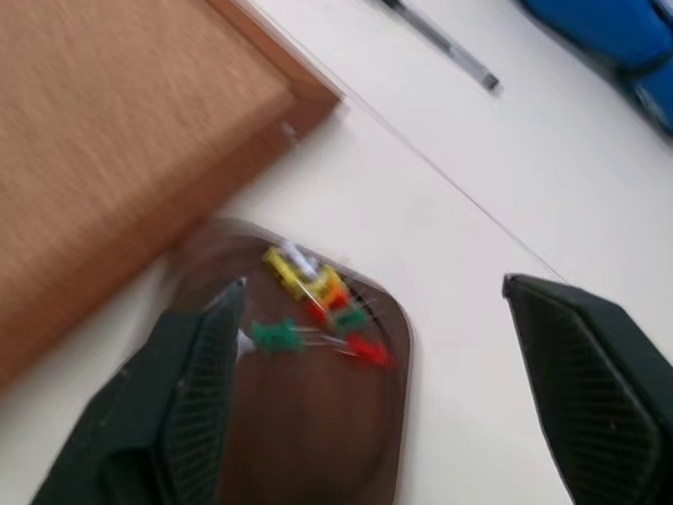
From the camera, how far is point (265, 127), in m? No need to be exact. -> Estimated at 0.20 metres.
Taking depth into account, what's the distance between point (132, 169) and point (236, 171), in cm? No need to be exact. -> Approximately 4 centimetres.
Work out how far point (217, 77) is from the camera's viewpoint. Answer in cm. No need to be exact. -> Around 20 centimetres.
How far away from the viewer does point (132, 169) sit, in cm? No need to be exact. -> Approximately 16 centimetres.
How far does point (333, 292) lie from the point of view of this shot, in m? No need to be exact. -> The depth is 0.19 metres.
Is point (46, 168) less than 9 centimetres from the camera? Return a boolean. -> false
